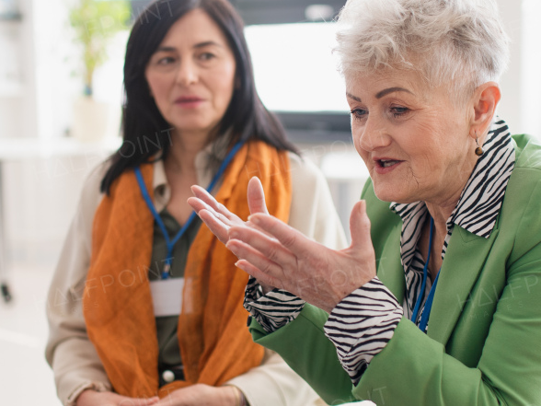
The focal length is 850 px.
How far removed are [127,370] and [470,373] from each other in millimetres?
793

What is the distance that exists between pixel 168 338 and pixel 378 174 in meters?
0.70

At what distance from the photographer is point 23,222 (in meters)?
6.03

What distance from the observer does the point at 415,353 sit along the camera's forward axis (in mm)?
1067

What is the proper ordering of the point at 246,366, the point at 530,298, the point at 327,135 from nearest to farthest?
the point at 530,298 → the point at 246,366 → the point at 327,135

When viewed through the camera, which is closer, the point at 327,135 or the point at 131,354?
the point at 131,354

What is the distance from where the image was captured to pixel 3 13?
227 inches

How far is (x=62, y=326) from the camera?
5.89 ft

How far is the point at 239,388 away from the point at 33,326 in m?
3.15

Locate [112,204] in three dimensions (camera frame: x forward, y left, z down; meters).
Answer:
(1.83, 0.34, 0.00)

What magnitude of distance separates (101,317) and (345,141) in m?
3.39

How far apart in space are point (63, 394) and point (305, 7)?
3.84m

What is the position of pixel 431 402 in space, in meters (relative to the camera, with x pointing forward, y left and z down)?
(1.05, -0.20, 0.25)

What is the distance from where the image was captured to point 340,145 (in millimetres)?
4933

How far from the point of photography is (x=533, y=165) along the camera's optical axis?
1196 millimetres

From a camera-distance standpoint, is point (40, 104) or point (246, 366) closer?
point (246, 366)

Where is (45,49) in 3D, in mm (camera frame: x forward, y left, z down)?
(5871, 1563, -1064)

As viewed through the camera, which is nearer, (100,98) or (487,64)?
(487,64)

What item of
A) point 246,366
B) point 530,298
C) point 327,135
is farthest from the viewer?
point 327,135

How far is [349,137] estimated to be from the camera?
486 centimetres

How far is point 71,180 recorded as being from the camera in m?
6.00

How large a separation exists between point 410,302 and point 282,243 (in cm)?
31

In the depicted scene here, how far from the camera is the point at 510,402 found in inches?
41.0
